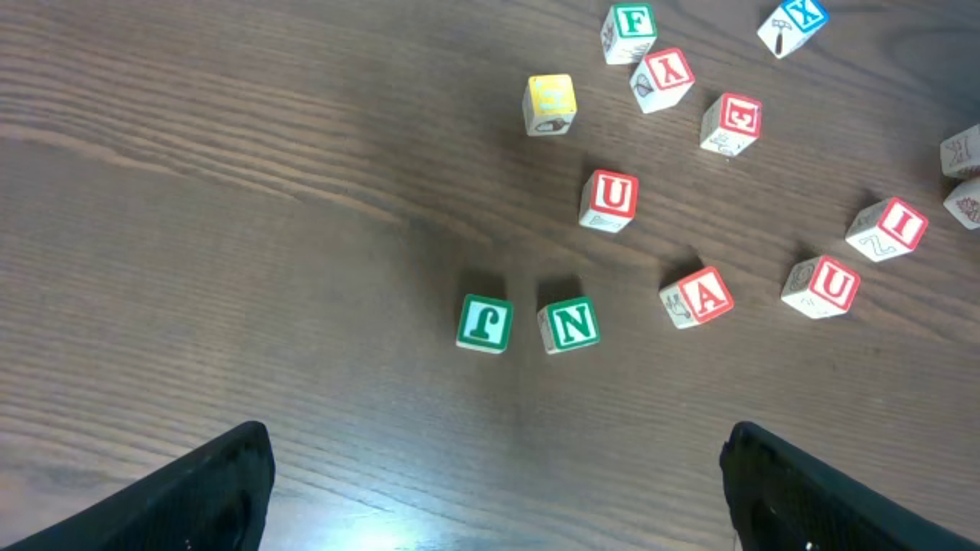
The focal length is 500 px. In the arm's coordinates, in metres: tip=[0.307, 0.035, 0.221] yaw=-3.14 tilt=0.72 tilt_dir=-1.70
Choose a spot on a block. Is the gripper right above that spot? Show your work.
Block: pixel (885, 231)
Going straight down, the gripper lands at: (449, 420)
Offset right in the picture: about 0.297 m
Offset up in the picture: about 0.129 m
Picture right, in the arm's axes = (cos(yaw), sin(yaw)) = (cos(-3.14), sin(-3.14)) = (-1.000, -0.002)
Picture up, in the arm's axes = (-sin(yaw), cos(yaw)) = (0.002, -1.000)
Move = offset right * picture right + offset up * picture up = 0.297 * (-1.000, -0.002) + 0.129 * (0.002, -1.000) = (-0.297, -0.130) m
Target = tip + move = (0.307, 0.035) + (-0.297, -0.130) = (0.010, -0.095) m
Distance to move = sqrt((-0.297)^2 + (-0.130)^2) = 0.324 m
Lined up (within 0.02 m)? 0.324 >= 0.02, so no
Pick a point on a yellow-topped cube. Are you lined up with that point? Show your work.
Yellow-topped cube: pixel (548, 104)
Going straight down, the gripper lands at: (449, 420)
Offset right in the picture: about 0.060 m
Offset up in the picture: about 0.210 m
Picture right, in the arm's axes = (cos(yaw), sin(yaw)) = (cos(-3.14), sin(-3.14)) = (-1.000, -0.002)
Picture up, in the arm's axes = (-sin(yaw), cos(yaw)) = (0.002, -1.000)
Move = offset right * picture right + offset up * picture up = 0.060 * (-1.000, -0.002) + 0.210 * (0.002, -1.000) = (-0.060, -0.210) m
Target = tip + move = (0.307, 0.035) + (-0.060, -0.210) = (0.247, -0.175) m
Distance to move = sqrt((-0.060)^2 + (-0.210)^2) = 0.218 m
Lined up (within 0.02 m)? 0.218 >= 0.02, so no
